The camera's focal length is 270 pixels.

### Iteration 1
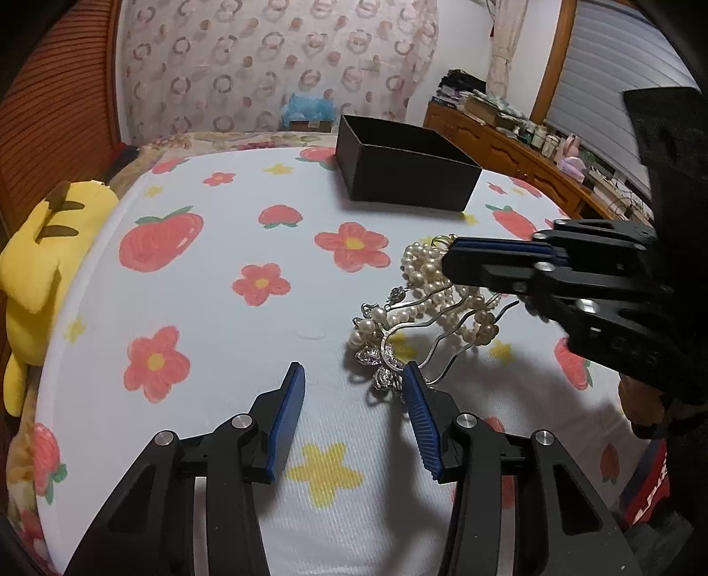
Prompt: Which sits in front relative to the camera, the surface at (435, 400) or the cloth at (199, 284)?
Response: surface at (435, 400)

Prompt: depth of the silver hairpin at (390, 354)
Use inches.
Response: 5.5

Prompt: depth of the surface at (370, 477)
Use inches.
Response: 4.0

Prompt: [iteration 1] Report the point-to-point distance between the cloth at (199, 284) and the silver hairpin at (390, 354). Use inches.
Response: 4.9


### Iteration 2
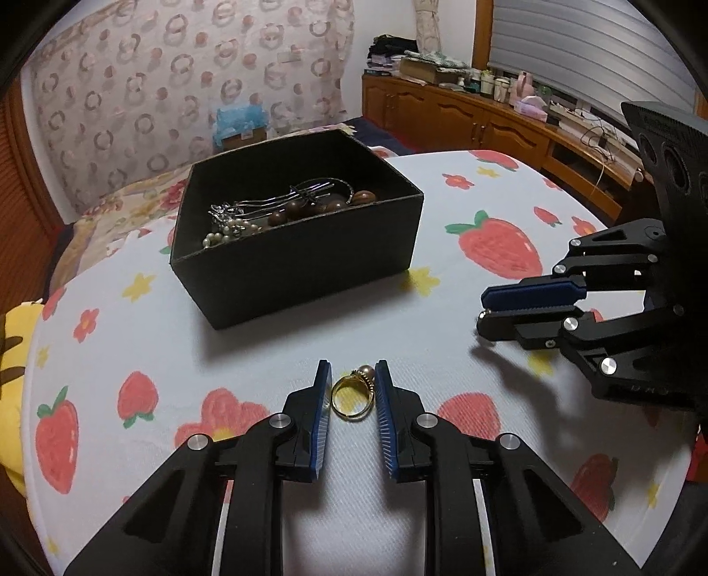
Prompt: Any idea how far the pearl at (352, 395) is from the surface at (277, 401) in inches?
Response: 1.4

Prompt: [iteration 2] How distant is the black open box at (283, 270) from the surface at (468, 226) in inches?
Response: 6.2

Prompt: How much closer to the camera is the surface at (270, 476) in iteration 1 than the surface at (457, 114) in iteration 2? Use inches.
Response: 42.9

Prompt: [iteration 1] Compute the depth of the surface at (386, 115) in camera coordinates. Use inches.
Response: 70.5

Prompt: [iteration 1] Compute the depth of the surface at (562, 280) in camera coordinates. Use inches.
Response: 3.1

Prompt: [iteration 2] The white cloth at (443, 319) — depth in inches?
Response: 6.0

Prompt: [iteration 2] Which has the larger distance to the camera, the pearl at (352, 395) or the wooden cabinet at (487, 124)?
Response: wooden cabinet

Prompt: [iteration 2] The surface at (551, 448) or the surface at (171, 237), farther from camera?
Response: surface at (171, 237)

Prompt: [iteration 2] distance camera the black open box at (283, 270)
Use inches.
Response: 5.1

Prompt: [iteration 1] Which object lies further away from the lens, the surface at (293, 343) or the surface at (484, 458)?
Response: surface at (293, 343)

